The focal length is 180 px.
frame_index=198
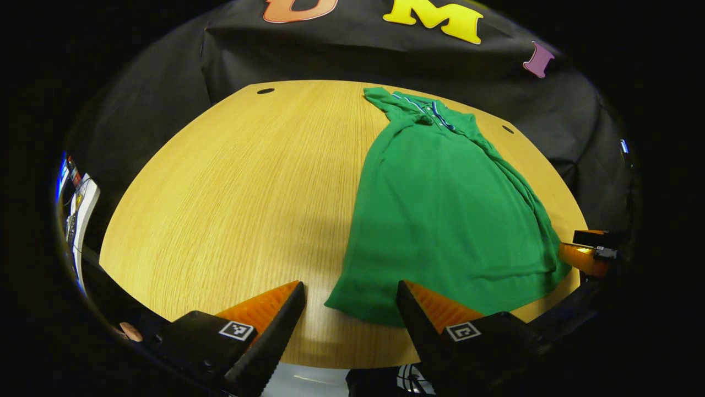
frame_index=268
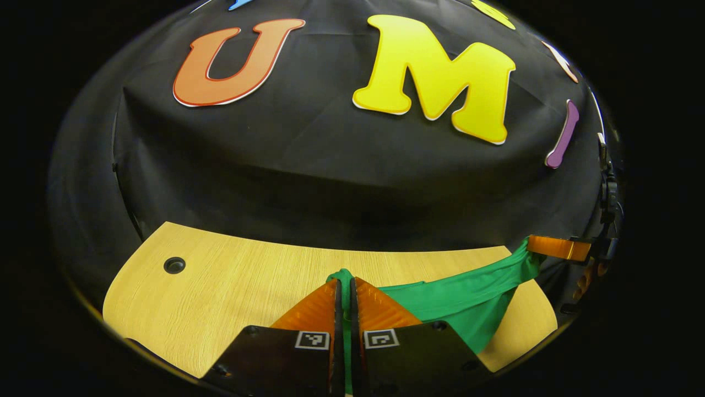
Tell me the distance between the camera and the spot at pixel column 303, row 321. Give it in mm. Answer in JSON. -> {"estimate_mm": 79}
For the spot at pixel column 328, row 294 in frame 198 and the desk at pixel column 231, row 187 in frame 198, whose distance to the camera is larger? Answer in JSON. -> {"estimate": "desk at pixel column 231, row 187 in frame 198"}
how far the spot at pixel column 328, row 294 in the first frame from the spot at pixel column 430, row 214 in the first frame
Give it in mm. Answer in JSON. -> {"estimate_mm": 127}
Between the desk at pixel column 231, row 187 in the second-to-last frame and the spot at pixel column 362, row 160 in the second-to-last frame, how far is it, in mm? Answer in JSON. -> {"estimate_mm": 160}
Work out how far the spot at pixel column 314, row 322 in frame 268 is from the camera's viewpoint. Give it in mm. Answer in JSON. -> {"estimate_mm": 79}
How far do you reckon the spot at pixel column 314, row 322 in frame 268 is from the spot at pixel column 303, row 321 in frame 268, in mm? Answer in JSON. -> {"estimate_mm": 7}
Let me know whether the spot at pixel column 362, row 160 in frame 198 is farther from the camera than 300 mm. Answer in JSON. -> {"estimate": false}
